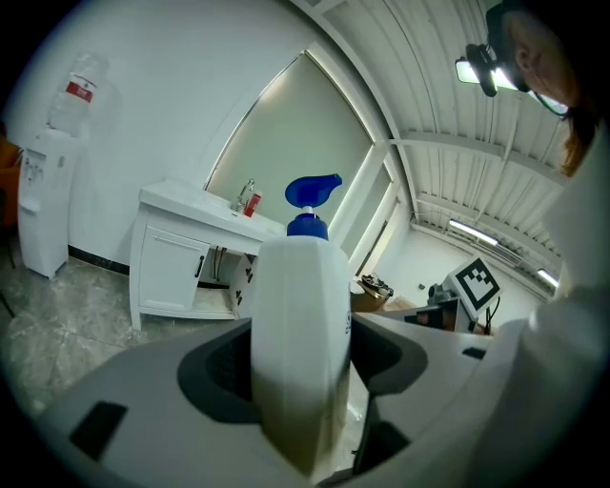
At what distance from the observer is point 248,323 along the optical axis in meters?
0.092

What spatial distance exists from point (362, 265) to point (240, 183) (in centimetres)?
336.0

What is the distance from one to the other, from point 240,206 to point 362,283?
232.1 cm

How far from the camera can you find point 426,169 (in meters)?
2.323

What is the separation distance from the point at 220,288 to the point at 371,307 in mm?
2238

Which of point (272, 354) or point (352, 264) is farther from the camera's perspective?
point (352, 264)

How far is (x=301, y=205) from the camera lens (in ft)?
0.398

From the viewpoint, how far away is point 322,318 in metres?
0.077

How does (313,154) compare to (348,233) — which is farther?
(348,233)

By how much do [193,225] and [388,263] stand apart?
494.8cm

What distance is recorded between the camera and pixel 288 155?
132.2cm

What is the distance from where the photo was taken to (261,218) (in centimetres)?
127.9

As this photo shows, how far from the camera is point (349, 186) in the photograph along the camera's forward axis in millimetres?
2101

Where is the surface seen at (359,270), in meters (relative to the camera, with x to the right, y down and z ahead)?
(1.397, 0.672, 3.552)

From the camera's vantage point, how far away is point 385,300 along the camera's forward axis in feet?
7.715

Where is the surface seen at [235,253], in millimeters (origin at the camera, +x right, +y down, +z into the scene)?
(-615, 78, 1194)

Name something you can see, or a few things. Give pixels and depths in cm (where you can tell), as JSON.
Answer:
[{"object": "bottle", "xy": [301, 324], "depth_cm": 7.5}, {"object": "white water dispenser", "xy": [43, 200]}]

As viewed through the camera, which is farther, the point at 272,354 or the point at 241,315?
the point at 241,315
